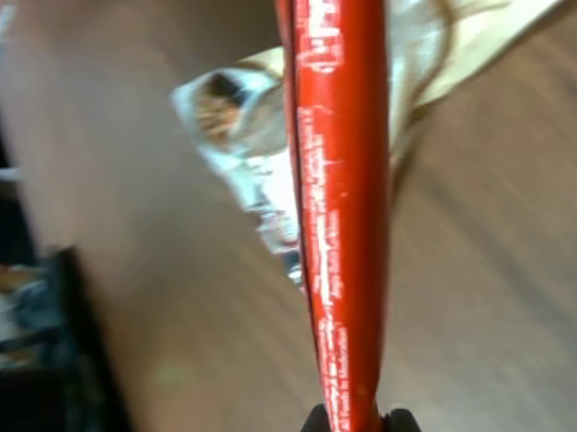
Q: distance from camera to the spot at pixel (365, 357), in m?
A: About 0.070 metres
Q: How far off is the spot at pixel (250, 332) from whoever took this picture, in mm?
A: About 320 millimetres
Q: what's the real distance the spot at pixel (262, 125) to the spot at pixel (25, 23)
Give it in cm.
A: About 55.7 centimetres
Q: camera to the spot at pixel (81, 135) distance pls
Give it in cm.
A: About 54.4 centimetres
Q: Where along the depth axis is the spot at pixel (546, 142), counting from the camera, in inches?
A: About 7.8 inches
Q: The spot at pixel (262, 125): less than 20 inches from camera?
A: Yes
